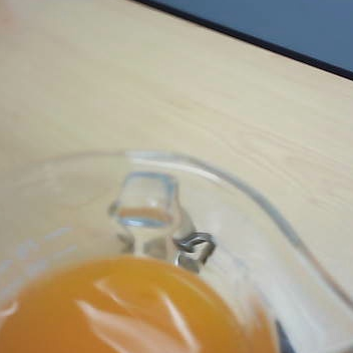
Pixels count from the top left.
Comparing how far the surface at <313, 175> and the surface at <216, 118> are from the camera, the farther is the surface at <216, 118>.
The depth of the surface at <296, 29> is 1.852 m.
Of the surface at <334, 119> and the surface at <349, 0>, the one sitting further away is the surface at <349, 0>.
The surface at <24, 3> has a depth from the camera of 0.827 m.
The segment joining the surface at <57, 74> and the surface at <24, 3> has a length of 0.264 m.
